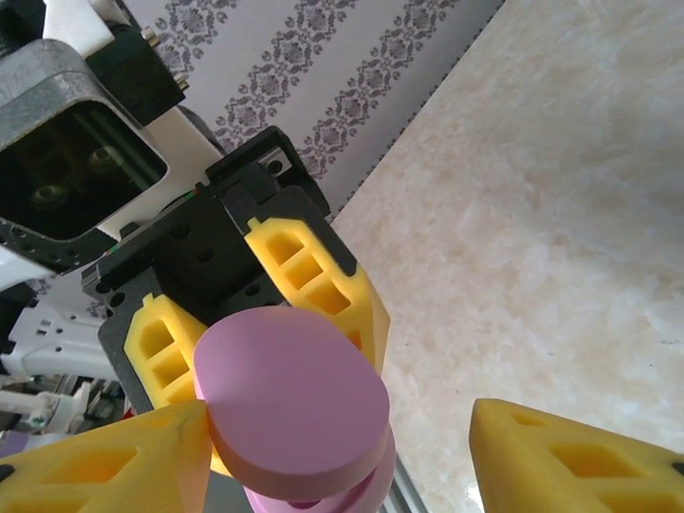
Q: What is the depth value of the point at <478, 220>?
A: Roughly 48.8 cm.
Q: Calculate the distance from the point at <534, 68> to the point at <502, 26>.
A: Roughly 14.4 cm.
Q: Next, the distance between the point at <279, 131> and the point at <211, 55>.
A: Roughly 53.8 cm.
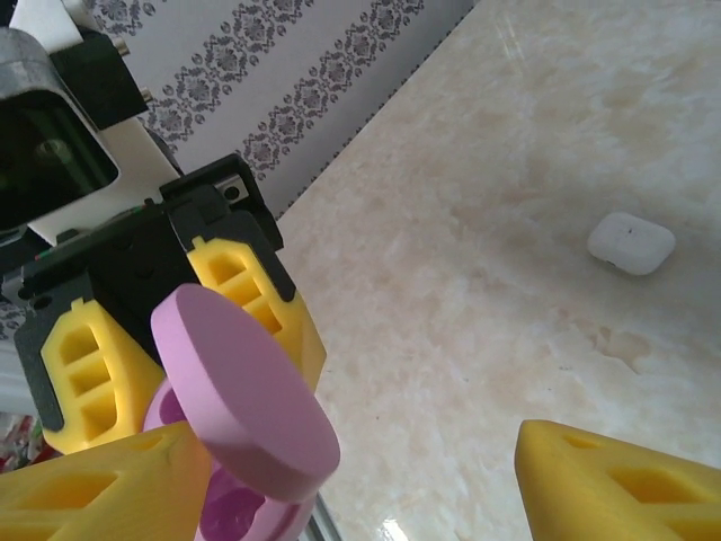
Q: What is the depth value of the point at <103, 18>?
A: Roughly 55.0 cm.
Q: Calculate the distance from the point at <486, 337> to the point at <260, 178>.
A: Roughly 49.6 cm.
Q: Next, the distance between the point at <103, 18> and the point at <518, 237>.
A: Roughly 57.0 cm.
